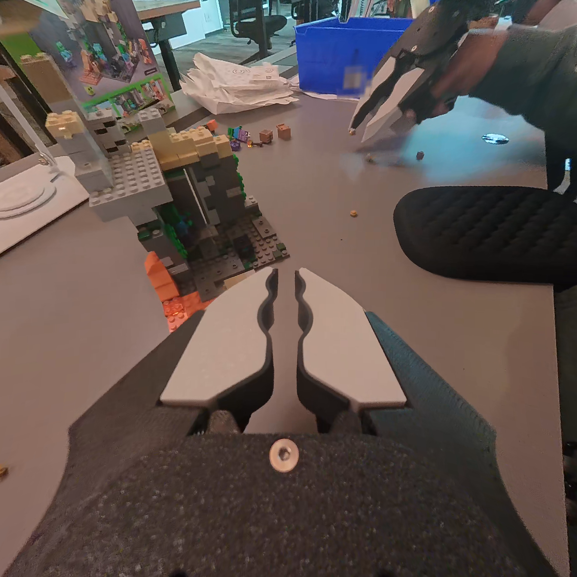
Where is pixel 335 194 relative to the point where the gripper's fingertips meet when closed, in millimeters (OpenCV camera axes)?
(61, -111, 167)

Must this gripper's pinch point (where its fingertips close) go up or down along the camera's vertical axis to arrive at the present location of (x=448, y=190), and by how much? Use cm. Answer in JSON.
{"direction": "up", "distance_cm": 10.1}

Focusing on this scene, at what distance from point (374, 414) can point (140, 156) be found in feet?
0.757

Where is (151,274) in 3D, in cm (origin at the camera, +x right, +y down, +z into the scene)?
(-11.9, -1.2, 21.0)

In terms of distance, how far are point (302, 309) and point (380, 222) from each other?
0.218 meters

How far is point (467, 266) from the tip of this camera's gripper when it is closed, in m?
0.175

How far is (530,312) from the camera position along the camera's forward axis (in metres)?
0.199

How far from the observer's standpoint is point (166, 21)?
4.854ft

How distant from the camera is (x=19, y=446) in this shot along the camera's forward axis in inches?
6.37

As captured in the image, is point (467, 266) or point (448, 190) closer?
point (467, 266)

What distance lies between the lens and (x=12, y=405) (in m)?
0.178

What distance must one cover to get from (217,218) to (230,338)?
223 mm

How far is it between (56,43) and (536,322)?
2.212 feet

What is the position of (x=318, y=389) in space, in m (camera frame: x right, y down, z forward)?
(0.008, 0.028, 0.068)

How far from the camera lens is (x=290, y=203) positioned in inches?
12.02

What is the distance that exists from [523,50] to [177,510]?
481mm

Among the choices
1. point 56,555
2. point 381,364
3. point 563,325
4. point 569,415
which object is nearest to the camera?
point 56,555

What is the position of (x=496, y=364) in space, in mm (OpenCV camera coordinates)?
(152, 55, 177)

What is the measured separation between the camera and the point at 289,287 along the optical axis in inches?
9.01

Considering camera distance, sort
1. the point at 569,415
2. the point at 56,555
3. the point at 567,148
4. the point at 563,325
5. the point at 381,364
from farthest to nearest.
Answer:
the point at 567,148 > the point at 563,325 > the point at 569,415 > the point at 381,364 > the point at 56,555

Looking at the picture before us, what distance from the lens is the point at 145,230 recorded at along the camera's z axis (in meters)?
0.173

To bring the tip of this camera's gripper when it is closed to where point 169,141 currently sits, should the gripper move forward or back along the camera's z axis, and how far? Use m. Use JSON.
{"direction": "forward", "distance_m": 0.058}

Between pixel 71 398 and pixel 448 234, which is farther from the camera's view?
pixel 448 234

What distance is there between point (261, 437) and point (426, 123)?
1.803 feet

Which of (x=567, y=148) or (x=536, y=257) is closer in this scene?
(x=536, y=257)

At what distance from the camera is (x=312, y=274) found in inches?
4.66

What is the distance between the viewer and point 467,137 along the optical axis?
0.383 m
